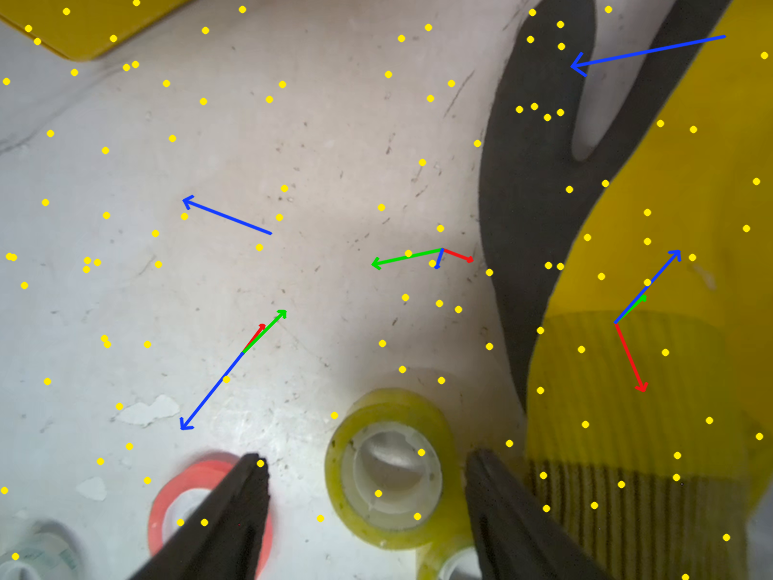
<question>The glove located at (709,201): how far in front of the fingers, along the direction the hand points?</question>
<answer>0.7 inches</answer>
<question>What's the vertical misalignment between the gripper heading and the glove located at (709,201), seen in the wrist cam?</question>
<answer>2.7 inches up</answer>
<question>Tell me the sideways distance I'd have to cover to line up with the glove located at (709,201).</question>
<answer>3.3 inches to the right</answer>
